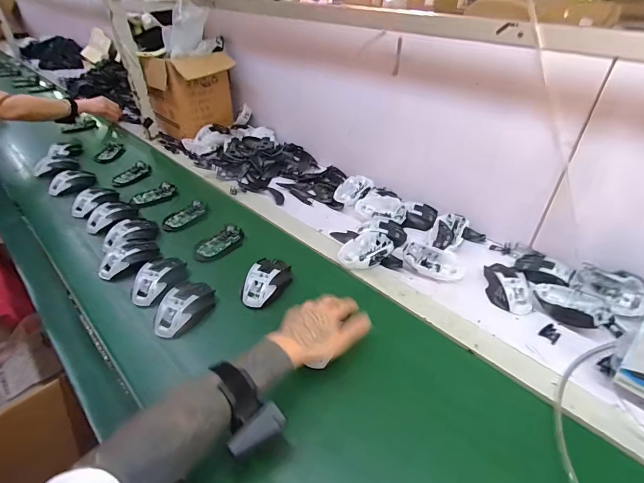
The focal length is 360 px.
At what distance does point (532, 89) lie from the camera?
0.61 m

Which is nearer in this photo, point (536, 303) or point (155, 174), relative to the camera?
point (536, 303)

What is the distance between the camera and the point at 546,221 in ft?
2.27

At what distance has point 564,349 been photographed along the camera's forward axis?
56.9 centimetres

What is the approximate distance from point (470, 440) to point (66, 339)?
2.264 feet

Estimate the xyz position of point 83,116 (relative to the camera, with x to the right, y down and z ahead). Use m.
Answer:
(-0.912, -0.478, 1.381)

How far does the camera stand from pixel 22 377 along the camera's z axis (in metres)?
1.34

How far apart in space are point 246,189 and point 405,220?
43.2cm

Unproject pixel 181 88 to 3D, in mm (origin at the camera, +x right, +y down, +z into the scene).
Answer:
(-427, -466, 1101)

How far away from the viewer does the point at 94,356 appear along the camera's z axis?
22.64 inches

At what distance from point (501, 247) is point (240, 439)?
63.2 cm

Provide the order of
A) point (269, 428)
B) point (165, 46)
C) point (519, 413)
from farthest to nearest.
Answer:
point (165, 46) > point (519, 413) > point (269, 428)

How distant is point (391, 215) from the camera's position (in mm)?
837

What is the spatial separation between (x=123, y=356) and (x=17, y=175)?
88.8 centimetres

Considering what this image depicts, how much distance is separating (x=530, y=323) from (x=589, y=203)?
23.0 cm

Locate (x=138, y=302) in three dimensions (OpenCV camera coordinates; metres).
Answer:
(-0.333, 0.111, 0.658)

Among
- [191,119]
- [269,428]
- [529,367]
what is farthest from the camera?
[191,119]

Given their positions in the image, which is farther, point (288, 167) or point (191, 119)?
point (191, 119)

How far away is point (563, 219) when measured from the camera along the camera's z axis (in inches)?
25.91

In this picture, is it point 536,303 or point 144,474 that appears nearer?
point 144,474

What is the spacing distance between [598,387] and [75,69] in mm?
2630

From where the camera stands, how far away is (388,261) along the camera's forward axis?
727mm

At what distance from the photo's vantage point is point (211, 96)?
3.828ft
